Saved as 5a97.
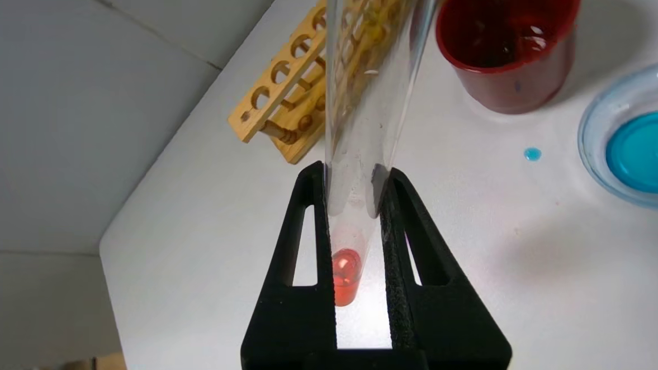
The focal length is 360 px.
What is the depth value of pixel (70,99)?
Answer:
Around 45 cm
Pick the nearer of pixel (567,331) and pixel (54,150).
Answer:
Pixel (567,331)
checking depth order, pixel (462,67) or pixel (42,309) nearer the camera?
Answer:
Pixel (462,67)
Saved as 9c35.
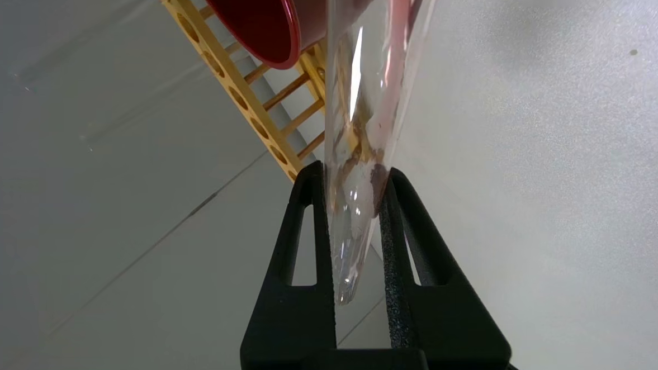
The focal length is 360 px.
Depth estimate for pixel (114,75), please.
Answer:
Around 41 cm
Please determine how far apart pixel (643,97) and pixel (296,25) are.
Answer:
Around 14 cm
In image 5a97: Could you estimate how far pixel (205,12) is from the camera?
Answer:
Around 47 cm
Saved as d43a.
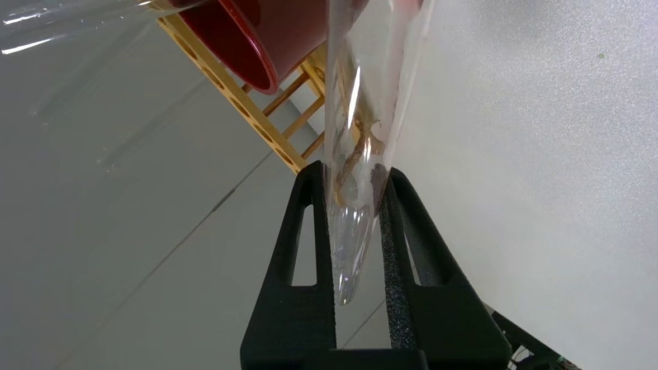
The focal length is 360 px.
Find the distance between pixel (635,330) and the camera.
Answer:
Around 29 cm
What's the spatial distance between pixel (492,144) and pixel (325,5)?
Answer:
Around 15 cm
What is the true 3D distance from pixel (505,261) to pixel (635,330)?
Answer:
Around 12 cm
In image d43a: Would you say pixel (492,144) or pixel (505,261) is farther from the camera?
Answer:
Pixel (505,261)
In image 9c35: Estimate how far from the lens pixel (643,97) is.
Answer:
Around 14 cm
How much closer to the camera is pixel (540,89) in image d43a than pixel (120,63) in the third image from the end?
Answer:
28 cm
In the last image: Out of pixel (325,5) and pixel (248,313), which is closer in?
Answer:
Pixel (325,5)
